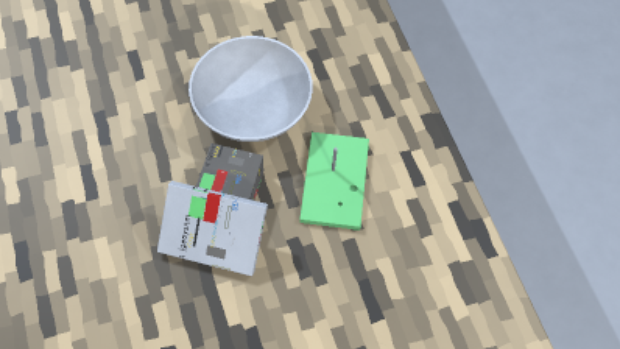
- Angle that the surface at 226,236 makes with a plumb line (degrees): 47
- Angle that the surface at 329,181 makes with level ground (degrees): 0
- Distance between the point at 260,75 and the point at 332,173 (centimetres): 16
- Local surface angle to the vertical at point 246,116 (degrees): 90
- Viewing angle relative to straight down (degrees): 27
